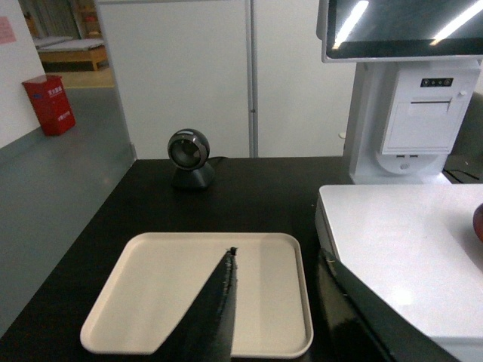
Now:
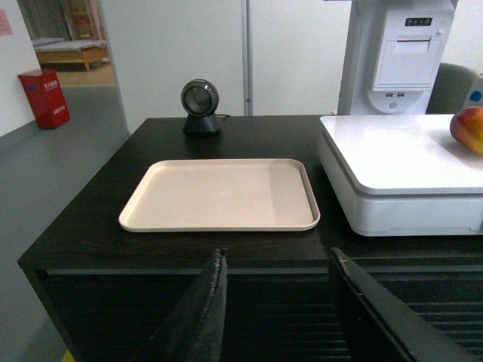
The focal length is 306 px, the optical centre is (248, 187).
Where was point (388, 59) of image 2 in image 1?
[400, 122]
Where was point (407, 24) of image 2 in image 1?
[423, 85]
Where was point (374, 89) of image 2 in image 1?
[383, 152]
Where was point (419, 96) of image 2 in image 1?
[435, 158]
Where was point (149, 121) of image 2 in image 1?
[138, 165]
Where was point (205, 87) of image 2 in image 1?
[193, 139]
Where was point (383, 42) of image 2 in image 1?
[394, 104]
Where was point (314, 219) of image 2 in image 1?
[306, 340]
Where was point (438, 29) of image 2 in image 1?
[459, 90]
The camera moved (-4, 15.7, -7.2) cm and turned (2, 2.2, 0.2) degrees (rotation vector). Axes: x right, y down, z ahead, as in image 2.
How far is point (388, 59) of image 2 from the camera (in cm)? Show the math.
Same point in image 1: (400, 122)
Lens distortion: small
Without the rotation = (400, 122) rotated by (-2, -2.2, -0.2) degrees = (384, 134)
Parallax in y = 134 − 59 = 75 px
Pixels from centre = 134 − 187 = -53 px
Depth = (focal length × move down − pixels from centre × move ahead) / parallax = (306 × 15.7 − (-53) × (-7.2)) / 75 = (4804.2 − 381.6) / 75 = 4422.6 / 75 = 59.0 cm
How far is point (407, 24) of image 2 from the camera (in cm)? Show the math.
Same point in image 1: (423, 85)
Lens distortion: small
Without the rotation = (423, 85) rotated by (-2, -2.2, -0.2) degrees = (406, 98)
Parallax in y = 98 − 24 = 74 px
Pixels from centre = 98 − 187 = -89 px
Depth = (focal length × move down − pixels from centre × move ahead) / parallax = (306 × 15.7 − (-89) × (-7.2)) / 74 = (4804.2 − 640.8) / 74 = 4163.4 / 74 = 56.3 cm
